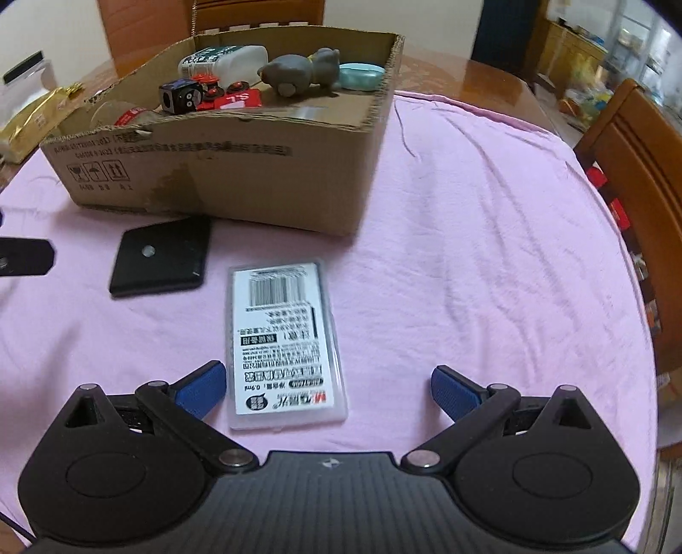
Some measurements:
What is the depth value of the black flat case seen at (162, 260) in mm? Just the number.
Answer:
170
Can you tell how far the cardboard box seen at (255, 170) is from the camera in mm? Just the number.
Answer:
149
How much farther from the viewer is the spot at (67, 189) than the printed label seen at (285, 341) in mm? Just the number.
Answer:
33
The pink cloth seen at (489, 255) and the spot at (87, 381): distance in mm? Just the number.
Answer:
259
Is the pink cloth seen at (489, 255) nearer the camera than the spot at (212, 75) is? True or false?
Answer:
true
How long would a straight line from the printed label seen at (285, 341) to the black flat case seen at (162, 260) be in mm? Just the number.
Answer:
92
